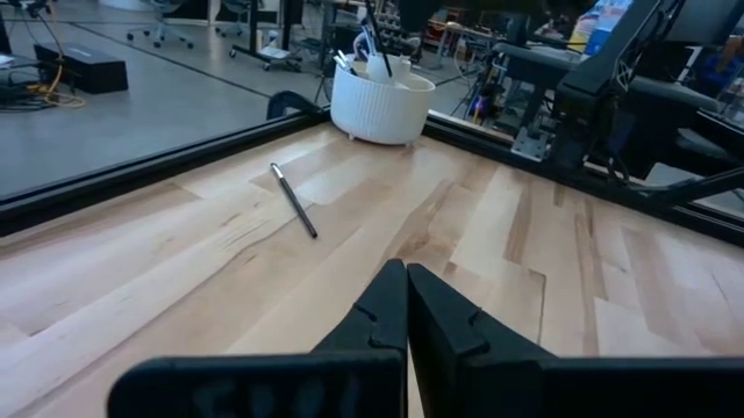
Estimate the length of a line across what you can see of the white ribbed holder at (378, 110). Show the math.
Real size: about 13.7 cm
Edges: (332, 94), (425, 115)
Apparent size = sqrt((425 - 332)^2 + (115 - 94)^2) = 95 px
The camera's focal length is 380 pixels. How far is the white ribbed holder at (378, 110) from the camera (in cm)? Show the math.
Distance from the camera = focal length * real size / apparent size = 380 * 13.7 / 95 = 54.8 cm
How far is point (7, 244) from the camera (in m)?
0.25
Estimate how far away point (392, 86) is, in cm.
52.2
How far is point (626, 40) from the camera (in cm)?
50.9
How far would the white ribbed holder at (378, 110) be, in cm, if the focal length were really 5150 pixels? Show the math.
Distance from the camera = focal length * real size / apparent size = 5150 * 13.7 / 95 = 742.7 cm
